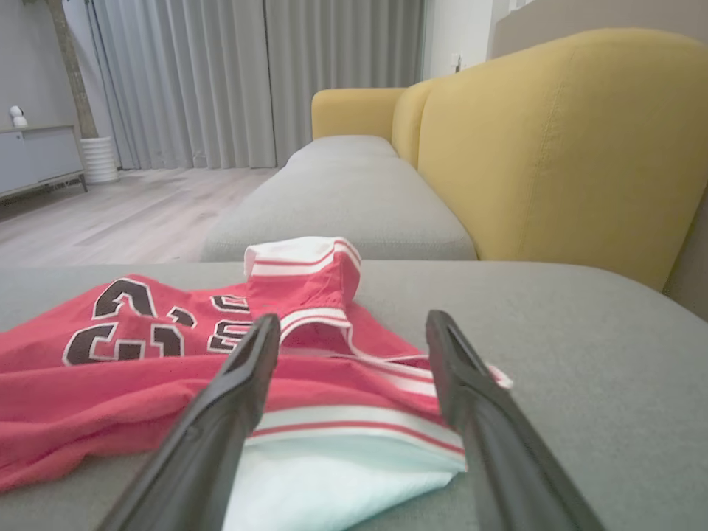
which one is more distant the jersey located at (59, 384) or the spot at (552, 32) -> The spot at (552, 32).
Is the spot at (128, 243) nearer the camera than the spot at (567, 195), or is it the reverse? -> The spot at (567, 195).
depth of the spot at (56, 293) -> 40.5 centimetres.
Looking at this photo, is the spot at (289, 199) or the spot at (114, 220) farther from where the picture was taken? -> The spot at (114, 220).
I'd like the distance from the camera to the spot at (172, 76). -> 351.7 centimetres.
